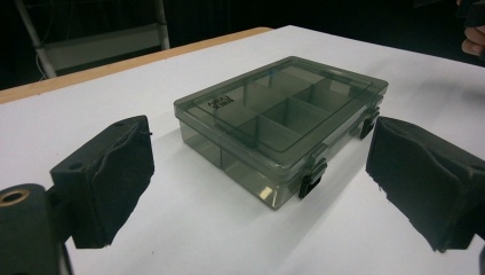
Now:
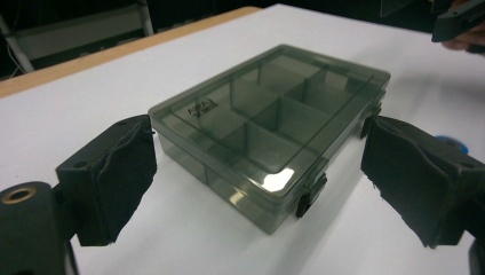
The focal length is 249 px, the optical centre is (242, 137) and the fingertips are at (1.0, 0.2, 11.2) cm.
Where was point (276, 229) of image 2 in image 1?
[281, 206]
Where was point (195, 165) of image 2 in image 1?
[211, 150]
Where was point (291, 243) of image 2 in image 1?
[293, 218]
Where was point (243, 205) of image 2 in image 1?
[252, 183]
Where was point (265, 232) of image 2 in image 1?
[271, 208]
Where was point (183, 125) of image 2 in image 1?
[205, 114]
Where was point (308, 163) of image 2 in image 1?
[309, 146]
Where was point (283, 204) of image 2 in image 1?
[287, 176]
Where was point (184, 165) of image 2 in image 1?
[202, 152]
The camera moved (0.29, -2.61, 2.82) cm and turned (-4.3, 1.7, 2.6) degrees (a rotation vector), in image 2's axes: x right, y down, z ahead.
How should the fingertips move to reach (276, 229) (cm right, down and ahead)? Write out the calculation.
Match in image 1: (281, 206)
Lens distortion: small
Corrected for the turn = (281, 206) rotated by (4.3, -1.7, -2.6) degrees = (275, 184)
Shift in y = 184 - 229 = -45 px
Pixels from centre = 184 - 137 = 47 px
Depth = (focal length * move down - pixels from centre * move ahead) / shift = (249 * (-2.61) - 47 * 2.82) / (-45) = (-649.89 - 132.54) / (-45) = -782.43 / (-45) = 17.4 cm
Right of the camera = (x - centre x) * depth / focal length = (276 - 242) * 17.4 / 249 = 2.4 cm
Down from the camera = (y - centre y) * depth / focal length = (229 - 137) * 17.4 / 249 = 6.4 cm
Offset = (right, down, depth) - fingertips = (2.4, 6.4, 17.4) - (1.0, 0.2, 11.2) = (1.4, 6.2, 6.2) cm
Between the fingers? no
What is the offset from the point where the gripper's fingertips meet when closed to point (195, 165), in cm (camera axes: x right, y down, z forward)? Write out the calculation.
Match in image 1: (211, 150)
Lens distortion: small
Corrected for the turn = (211, 150) rotated by (4.3, -1.7, -2.6) degrees = (204, 133)
Shift in y = 133 - 165 = -32 px
Pixels from centre = 133 - 137 = -4 px
Depth = (focal length * move down - pixels from centre * move ahead) / shift = (249 * (-2.61) - (-4) * 2.82) / (-32) = (-649.89 - (-11.28)) / (-32) = -638.61 / (-32) = 20.0 cm
Right of the camera = (x - centre x) * depth / focal length = (195 - 242) * 20.0 / 249 = -3.8 cm
Down from the camera = (y - centre y) * depth / focal length = (165 - 137) * 20.0 / 249 = 2.2 cm
Offset = (right, down, depth) - fingertips = (-3.8, 2.2, 20.0) - (1.0, 0.2, 11.2) = (-4.8, 2.0, 8.8) cm
Between the fingers? no
